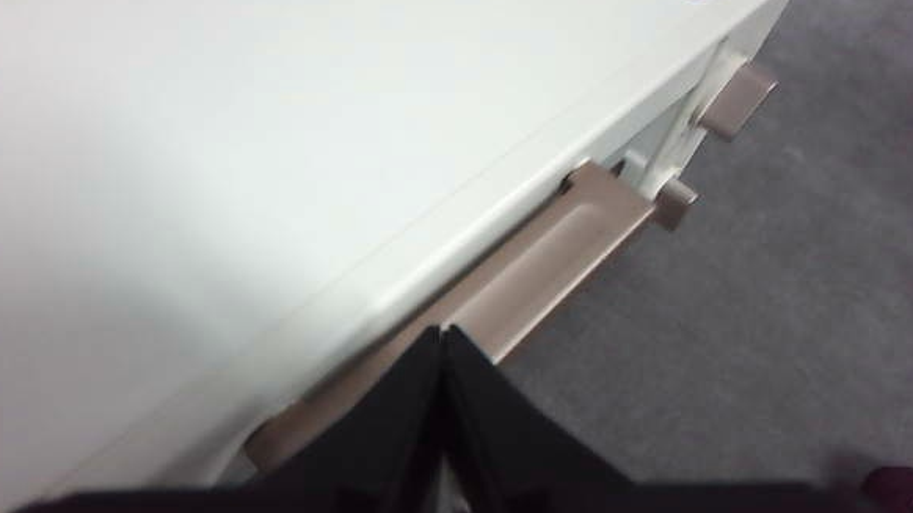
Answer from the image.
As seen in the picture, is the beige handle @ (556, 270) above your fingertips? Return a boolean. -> True
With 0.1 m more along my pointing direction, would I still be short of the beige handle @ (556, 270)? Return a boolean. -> False
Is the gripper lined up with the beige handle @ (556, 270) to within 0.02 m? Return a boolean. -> False
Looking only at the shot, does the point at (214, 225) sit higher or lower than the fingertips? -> Higher
